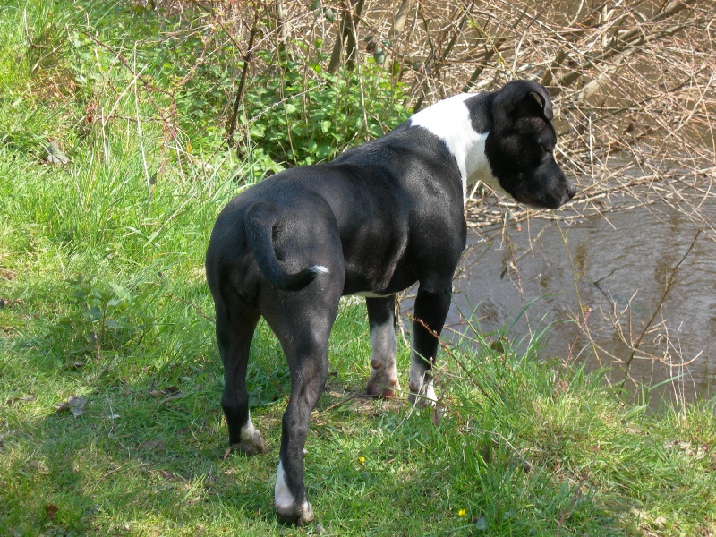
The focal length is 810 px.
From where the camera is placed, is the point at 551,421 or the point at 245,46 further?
the point at 245,46

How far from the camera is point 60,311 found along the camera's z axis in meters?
4.65

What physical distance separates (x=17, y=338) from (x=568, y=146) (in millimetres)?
4670

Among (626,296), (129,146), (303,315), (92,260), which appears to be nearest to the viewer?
(303,315)

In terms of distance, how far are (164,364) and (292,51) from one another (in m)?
4.26

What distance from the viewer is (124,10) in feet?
27.0

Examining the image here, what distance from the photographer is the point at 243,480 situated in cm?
346

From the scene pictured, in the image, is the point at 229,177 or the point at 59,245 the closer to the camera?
the point at 59,245

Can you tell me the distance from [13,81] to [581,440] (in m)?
5.49

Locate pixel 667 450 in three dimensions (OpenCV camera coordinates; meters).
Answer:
(1.43, 0.84, 3.77)

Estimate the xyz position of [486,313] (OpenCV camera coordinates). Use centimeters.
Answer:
(115, 40, 725)

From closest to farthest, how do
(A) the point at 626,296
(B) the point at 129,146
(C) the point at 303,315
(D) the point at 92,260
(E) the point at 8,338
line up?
1. (C) the point at 303,315
2. (E) the point at 8,338
3. (D) the point at 92,260
4. (B) the point at 129,146
5. (A) the point at 626,296

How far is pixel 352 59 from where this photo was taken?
7367mm

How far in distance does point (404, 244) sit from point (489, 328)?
355cm

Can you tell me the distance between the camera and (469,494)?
336cm

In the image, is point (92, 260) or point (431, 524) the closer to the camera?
point (431, 524)

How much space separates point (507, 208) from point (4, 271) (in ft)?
12.0

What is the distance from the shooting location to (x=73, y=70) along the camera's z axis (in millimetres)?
7086

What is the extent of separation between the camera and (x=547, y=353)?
6613 mm

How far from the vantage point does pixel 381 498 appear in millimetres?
3406

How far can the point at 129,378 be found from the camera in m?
4.18

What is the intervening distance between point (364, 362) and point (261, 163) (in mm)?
3092

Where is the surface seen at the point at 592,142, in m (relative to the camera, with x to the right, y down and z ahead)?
(1.80, -0.97, 6.27)
